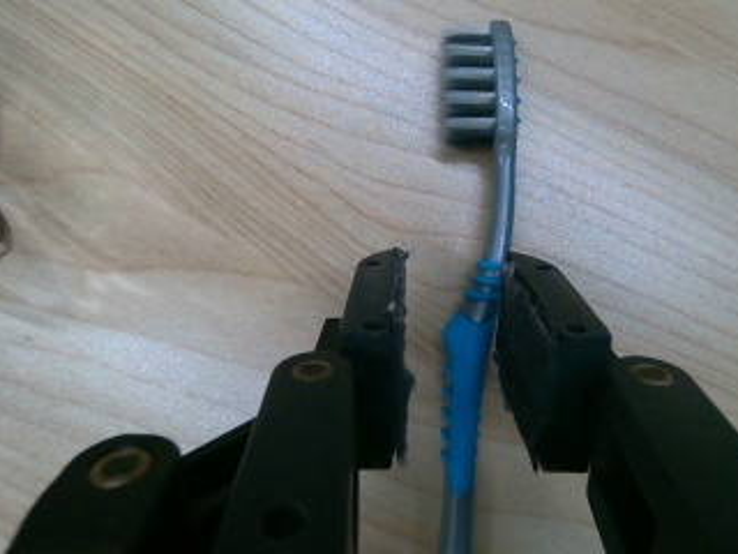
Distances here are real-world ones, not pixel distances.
Q: How far is it from the spot at column 545, row 268 over to the spot at column 367, row 319?
A: roughly 1.4 inches
Q: Which is nearer to us in this shot, the spot at column 614, row 382 or the spot at column 533, row 215?
A: The spot at column 614, row 382 is the nearer one.
Q: depth of the spot at column 559, row 174 relative to the spot at column 545, row 268, how much more
A: Roughly 1.1 inches farther from the camera.
Q: Which one is farther, camera-wise: the toothbrush at column 506, row 174 or the spot at column 367, row 319?
A: The toothbrush at column 506, row 174 is the more distant one.
Q: Need the camera-distance difference: the spot at column 227, row 137 minus the spot at column 335, row 375.
A: Looks like 2.1 inches.
